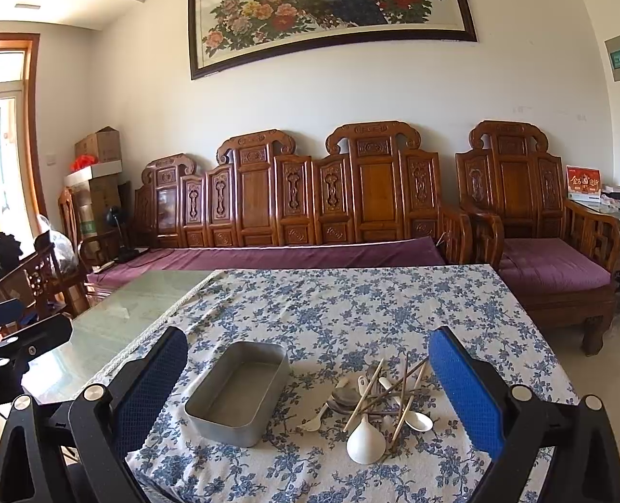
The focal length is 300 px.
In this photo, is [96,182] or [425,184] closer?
[425,184]

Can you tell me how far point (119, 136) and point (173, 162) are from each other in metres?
0.71

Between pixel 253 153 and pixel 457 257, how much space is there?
1.25 m

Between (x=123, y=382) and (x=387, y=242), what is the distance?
4.928ft

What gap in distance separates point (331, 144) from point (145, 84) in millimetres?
1535

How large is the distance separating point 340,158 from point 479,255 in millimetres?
889

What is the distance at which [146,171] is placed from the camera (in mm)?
1915

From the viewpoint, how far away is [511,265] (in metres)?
0.97

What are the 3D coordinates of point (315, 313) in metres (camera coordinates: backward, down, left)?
(-0.735, 0.156, -0.014)

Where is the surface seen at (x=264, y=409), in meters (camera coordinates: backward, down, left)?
(-0.404, 0.241, 0.070)

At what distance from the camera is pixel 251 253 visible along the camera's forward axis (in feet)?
5.20

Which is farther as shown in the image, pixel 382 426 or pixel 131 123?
pixel 131 123

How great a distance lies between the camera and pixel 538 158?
1233 mm

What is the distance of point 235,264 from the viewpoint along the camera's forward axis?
145.6 cm

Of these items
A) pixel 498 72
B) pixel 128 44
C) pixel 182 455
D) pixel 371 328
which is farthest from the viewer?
pixel 128 44

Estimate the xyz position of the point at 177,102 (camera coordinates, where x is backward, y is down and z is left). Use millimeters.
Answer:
(-1725, -1036, 921)

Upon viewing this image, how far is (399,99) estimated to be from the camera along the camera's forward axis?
1.42 m

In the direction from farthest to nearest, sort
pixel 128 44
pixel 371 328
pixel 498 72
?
pixel 128 44 > pixel 498 72 > pixel 371 328

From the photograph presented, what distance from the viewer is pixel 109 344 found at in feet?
2.10

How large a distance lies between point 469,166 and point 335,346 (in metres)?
1.30

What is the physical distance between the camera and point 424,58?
130.1 centimetres

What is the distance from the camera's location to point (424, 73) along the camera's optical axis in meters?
1.33

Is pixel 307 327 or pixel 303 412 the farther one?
pixel 307 327
